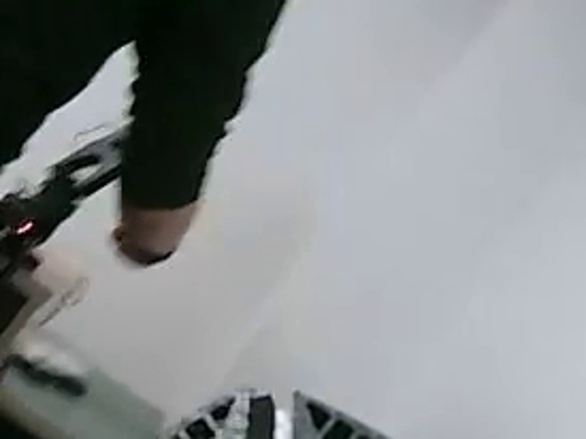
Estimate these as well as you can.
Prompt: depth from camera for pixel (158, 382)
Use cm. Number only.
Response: 202.5

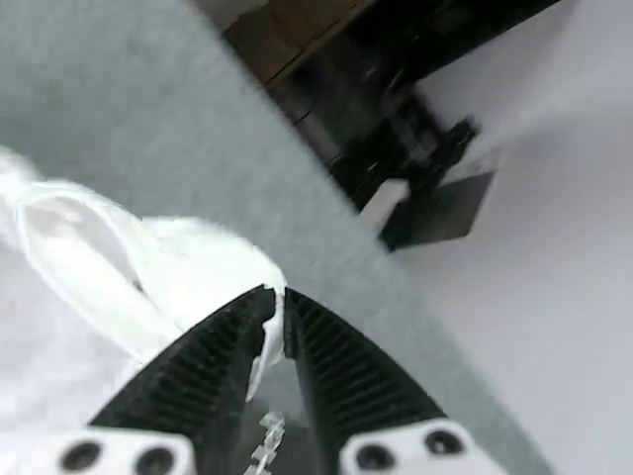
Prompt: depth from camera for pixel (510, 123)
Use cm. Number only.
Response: 136.6

